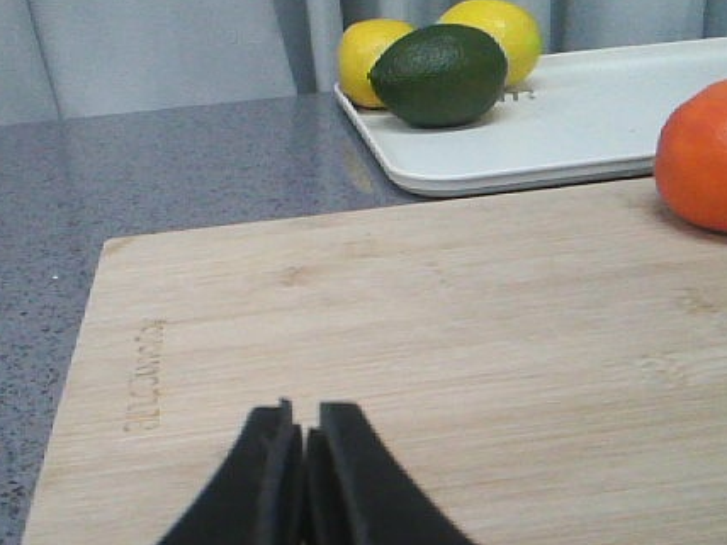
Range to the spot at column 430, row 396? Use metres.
It's about 0.247 m away.
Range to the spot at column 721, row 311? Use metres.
It's about 0.288 m away.
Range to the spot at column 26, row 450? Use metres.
It's about 0.256 m away.
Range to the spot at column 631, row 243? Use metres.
It's about 0.341 m away.
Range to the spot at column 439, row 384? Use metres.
It's about 0.253 m away.
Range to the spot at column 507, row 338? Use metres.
It's about 0.276 m away.
